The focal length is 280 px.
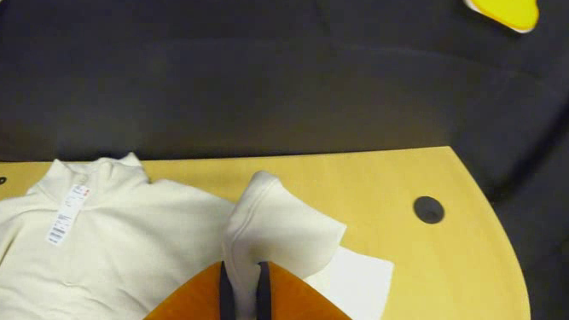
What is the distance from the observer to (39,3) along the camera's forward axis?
0.126 m

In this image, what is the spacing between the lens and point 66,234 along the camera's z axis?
0.842 ft

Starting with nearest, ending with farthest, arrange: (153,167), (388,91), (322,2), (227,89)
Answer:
1. (322,2)
2. (227,89)
3. (388,91)
4. (153,167)

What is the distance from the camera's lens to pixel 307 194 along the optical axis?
0.364 meters

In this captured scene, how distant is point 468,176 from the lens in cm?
40.3

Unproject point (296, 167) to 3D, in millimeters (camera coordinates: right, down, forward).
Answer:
(18, 13, 400)

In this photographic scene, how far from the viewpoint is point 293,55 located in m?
0.249

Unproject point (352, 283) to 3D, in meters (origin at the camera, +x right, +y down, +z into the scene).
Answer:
(0.081, 0.154, 0.271)

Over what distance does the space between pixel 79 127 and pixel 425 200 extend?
0.493 m

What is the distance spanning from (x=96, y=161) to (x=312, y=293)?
1.291ft

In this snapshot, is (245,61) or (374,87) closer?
(245,61)

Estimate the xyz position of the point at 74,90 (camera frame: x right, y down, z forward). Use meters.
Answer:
(-0.228, -0.086, 0.229)

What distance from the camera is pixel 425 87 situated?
317mm

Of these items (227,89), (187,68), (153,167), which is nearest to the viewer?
(187,68)

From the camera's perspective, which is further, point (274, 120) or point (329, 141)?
point (329, 141)

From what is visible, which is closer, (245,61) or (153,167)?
(245,61)

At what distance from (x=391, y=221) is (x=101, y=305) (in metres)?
0.362

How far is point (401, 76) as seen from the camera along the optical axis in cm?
29.5

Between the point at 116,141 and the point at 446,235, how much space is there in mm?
477

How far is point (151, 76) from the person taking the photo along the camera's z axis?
24.1cm

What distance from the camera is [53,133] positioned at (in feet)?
0.928

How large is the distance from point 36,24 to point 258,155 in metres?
0.348

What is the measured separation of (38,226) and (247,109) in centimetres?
34.1
